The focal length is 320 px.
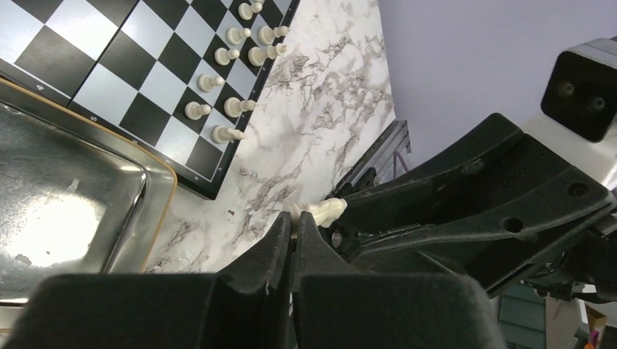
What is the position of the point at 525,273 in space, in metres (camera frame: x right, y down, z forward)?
(0.117, 0.052, 0.170)

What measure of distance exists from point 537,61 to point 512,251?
0.587 m

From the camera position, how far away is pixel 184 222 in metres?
0.300

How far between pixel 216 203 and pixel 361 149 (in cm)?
34.9

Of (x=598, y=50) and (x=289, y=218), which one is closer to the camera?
(x=289, y=218)

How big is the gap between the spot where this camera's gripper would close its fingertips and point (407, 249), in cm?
5.6

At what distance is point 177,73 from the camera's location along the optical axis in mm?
268

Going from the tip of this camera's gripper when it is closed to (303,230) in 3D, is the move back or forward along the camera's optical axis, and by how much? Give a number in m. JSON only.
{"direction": "back", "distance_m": 0.035}

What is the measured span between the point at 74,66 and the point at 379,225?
224 mm

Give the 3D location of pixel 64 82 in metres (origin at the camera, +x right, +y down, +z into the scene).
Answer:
(-0.161, -0.063, 0.204)

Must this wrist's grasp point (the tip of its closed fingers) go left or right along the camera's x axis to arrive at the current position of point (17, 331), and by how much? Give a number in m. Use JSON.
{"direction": "left", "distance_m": 0.022}

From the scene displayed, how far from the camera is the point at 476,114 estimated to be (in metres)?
0.688

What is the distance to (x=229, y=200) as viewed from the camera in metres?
0.345

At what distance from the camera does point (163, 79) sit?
258mm

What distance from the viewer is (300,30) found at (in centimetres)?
43.0

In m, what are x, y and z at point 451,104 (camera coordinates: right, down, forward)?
(0.314, -0.166, 0.704)

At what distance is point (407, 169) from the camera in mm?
817

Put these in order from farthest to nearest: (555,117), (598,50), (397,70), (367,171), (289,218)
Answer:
(397,70) > (367,171) > (555,117) > (598,50) > (289,218)

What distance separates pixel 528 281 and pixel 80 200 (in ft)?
1.077

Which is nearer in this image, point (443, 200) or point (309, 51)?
point (443, 200)

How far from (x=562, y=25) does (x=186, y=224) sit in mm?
678

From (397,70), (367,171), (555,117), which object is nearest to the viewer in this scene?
(555,117)

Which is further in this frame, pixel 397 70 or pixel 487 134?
pixel 397 70

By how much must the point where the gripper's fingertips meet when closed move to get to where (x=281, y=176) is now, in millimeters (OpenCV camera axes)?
(-32, -21, 266)

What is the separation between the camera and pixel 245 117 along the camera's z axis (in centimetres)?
33.6

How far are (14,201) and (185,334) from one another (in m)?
0.241

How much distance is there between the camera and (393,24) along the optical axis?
0.674 meters
